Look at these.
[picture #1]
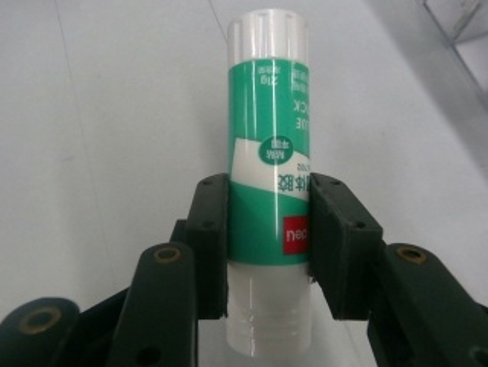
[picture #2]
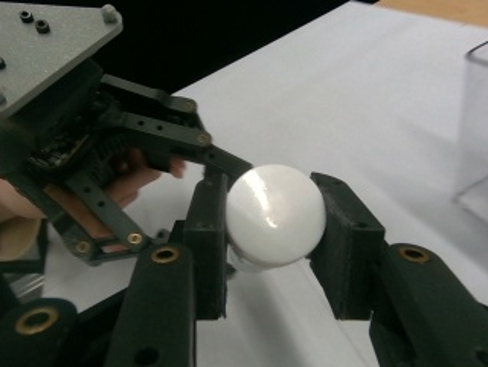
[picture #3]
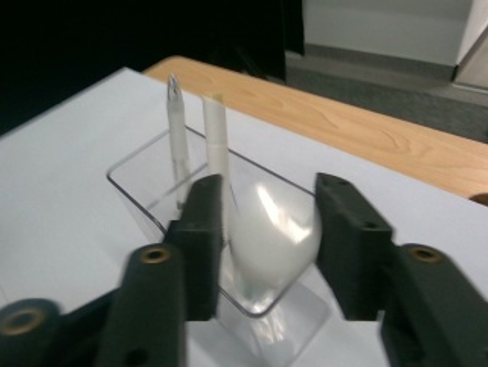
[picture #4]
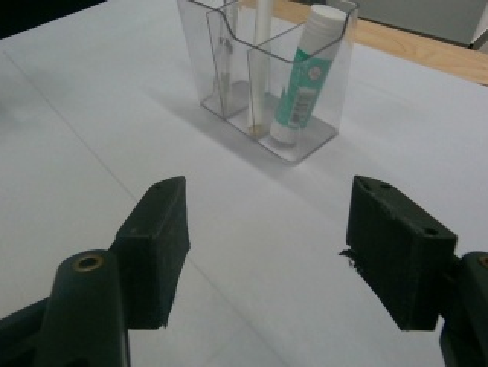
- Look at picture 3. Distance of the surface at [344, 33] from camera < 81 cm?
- No.
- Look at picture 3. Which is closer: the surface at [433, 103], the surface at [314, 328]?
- The surface at [314, 328].
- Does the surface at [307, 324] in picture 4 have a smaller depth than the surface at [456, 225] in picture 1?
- No.
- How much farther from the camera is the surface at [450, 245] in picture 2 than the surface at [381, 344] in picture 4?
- 3.1 cm.
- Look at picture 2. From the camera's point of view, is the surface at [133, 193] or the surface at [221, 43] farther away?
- The surface at [221, 43].
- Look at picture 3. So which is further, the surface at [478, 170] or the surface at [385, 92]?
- The surface at [385, 92].
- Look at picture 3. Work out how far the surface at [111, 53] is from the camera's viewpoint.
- Approximately 96.5 cm.
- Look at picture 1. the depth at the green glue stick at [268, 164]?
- Approximately 8.0 cm.
